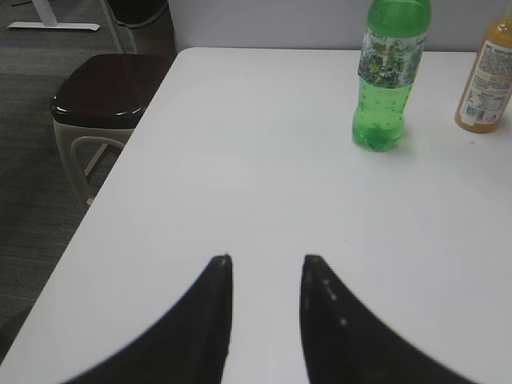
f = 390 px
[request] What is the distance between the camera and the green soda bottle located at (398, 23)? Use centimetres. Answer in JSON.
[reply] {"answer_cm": 36.7}
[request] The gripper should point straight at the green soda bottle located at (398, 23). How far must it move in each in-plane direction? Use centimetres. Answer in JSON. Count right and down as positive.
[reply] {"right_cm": 12.6, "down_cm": -8.0}
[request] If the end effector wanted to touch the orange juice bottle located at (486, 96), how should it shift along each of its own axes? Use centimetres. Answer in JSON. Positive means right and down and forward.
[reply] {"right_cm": 25.5, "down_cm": -0.4, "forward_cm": 35.7}
